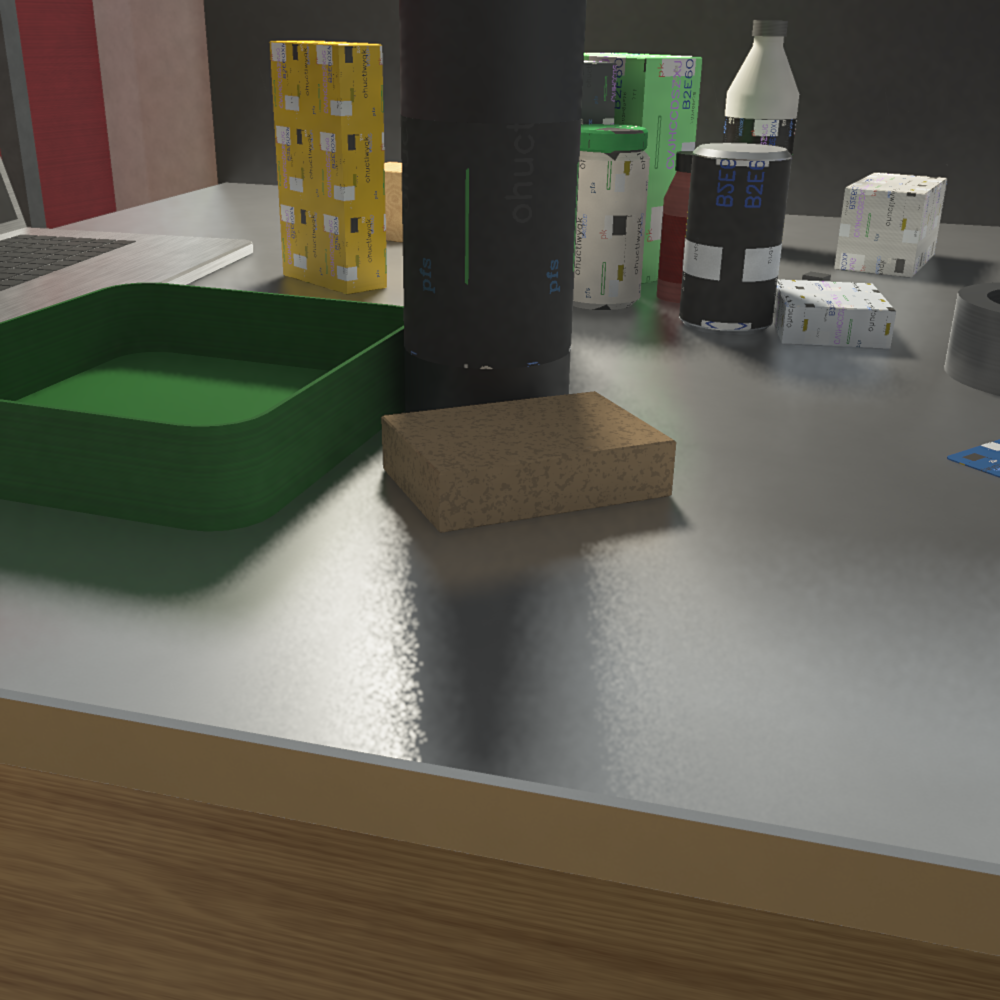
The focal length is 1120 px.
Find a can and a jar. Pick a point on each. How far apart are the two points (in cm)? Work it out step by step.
Can: pixel (734, 237), depth ≈ 74.5 cm
Jar: pixel (610, 216), depth ≈ 80.3 cm
Difference in the image plane ≈ 8.2 cm
Depth difference = 80.3 − 74.5 = 5.8 cm
Straight-line distance = √(difference in the image plane² + depth difference²) = √(8.2² + 5.8²) = 10.0 cm
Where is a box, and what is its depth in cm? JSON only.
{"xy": [833, 314], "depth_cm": 74.3}
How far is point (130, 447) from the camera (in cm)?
45.9
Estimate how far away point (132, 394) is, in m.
0.620
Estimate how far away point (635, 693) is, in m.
0.359
